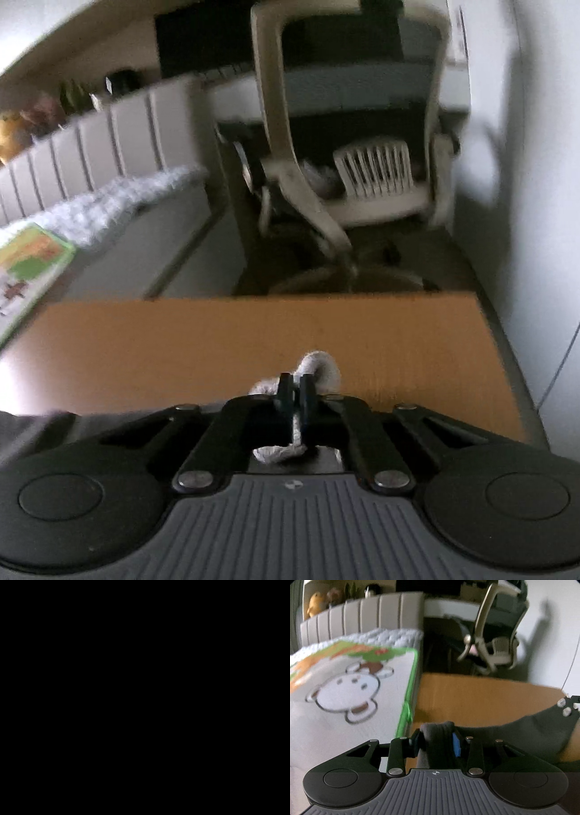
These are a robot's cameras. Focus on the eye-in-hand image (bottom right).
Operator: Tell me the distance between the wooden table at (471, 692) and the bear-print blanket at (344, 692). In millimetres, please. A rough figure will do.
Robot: 287 mm
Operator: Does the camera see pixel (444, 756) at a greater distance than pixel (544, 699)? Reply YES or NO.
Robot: NO
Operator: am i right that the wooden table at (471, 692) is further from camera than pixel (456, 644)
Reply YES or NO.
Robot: NO
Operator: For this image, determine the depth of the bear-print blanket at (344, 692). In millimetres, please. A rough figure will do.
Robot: 255 mm
